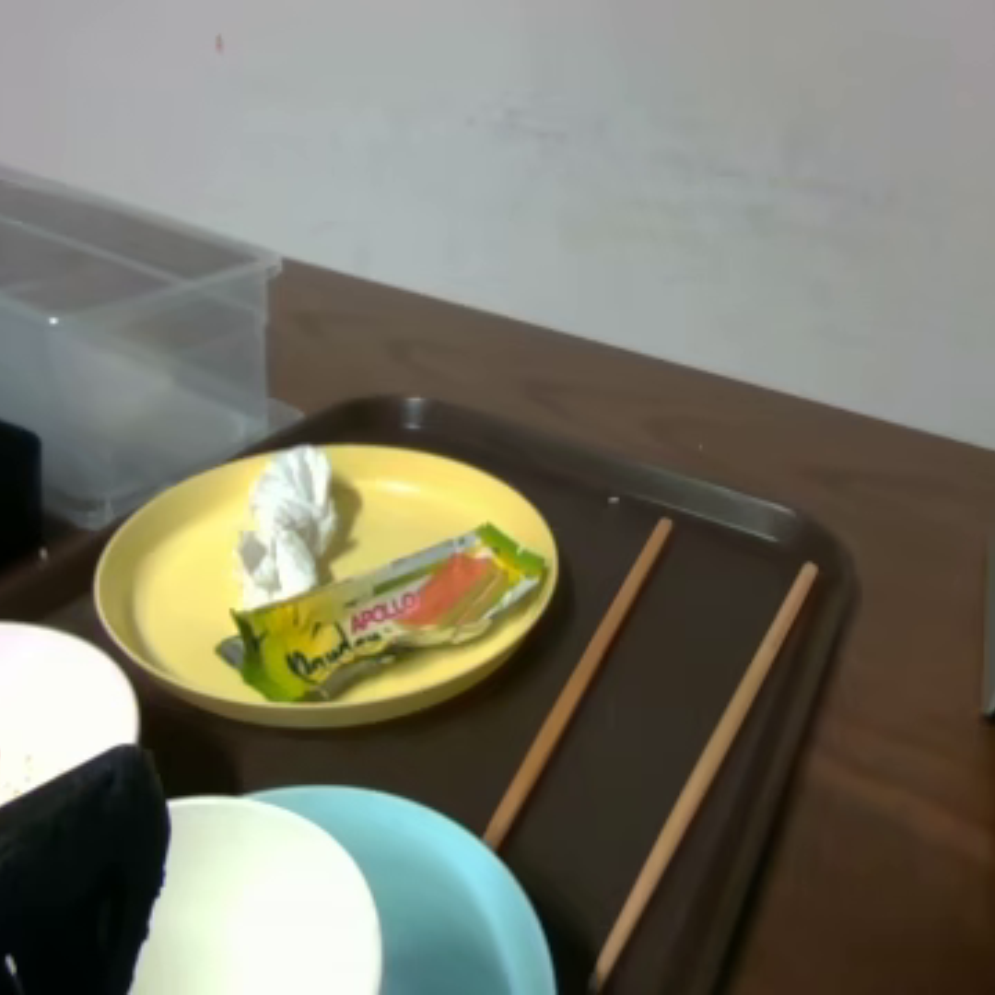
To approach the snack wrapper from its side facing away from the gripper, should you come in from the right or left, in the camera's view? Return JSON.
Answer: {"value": "left"}
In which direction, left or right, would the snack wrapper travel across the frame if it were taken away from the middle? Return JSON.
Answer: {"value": "left"}
